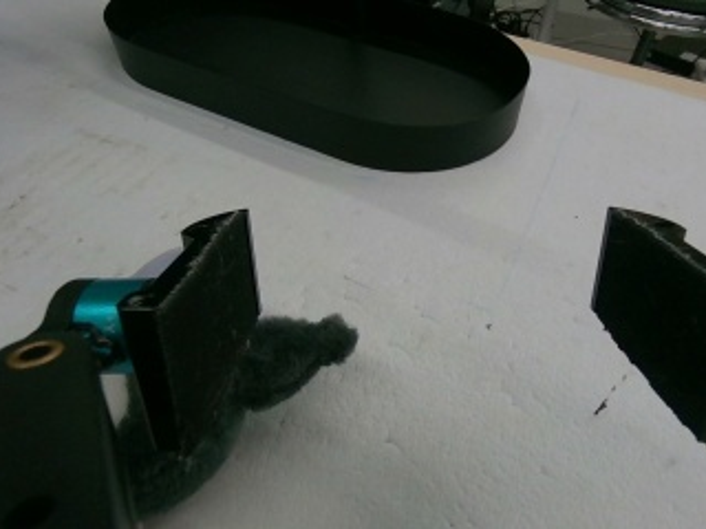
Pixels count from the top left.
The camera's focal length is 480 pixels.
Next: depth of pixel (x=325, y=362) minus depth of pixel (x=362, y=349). -3.9 centimeters.
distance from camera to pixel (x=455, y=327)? 19.5 centimeters.
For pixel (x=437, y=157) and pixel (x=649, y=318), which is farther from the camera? Pixel (x=437, y=157).
